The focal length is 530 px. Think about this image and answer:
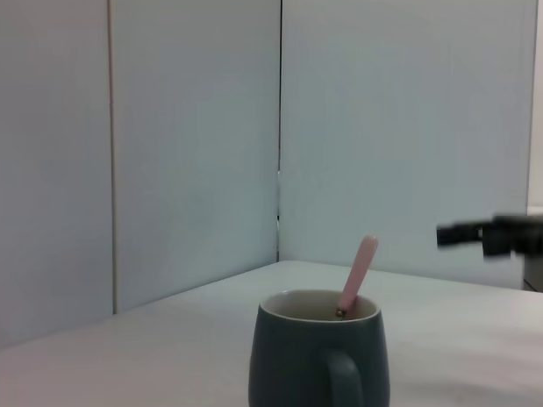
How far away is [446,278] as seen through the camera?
842mm

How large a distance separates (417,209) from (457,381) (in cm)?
42.6

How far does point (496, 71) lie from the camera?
0.779 metres

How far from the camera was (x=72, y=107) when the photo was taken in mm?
567

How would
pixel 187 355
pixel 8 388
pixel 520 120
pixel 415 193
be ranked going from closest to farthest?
pixel 8 388
pixel 187 355
pixel 520 120
pixel 415 193

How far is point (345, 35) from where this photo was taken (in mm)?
885

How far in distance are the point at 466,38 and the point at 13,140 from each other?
2.059 feet

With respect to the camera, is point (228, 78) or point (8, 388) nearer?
point (8, 388)

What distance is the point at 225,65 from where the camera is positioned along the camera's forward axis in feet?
2.627

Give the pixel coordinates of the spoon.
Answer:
[356, 274]

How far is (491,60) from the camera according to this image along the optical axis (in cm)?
78.0

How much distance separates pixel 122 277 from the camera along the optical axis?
25.58 inches

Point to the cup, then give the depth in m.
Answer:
(317, 353), 0.299 m

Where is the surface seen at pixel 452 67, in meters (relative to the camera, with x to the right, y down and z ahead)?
(0.269, -0.203, 0.807)

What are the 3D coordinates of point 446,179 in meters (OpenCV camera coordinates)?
(0.268, -0.037, 0.829)

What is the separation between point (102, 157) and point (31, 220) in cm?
11.0

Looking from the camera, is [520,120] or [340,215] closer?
[520,120]

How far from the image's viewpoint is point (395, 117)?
0.857 m

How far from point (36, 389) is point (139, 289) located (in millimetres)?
243
